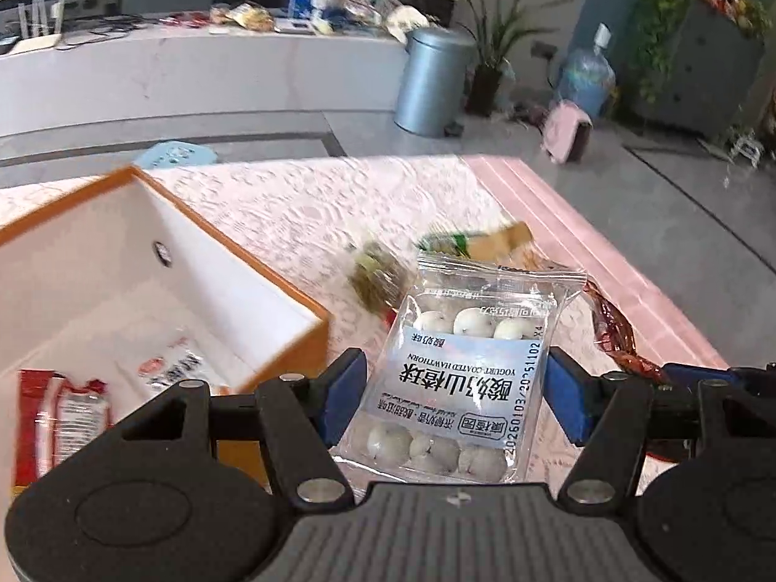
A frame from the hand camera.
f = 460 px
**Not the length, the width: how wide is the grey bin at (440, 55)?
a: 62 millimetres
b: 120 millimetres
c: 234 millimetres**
c: 234 millimetres

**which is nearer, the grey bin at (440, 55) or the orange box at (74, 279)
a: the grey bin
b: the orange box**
b: the orange box

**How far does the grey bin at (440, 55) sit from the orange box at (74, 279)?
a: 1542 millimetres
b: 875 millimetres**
a: 1542 millimetres

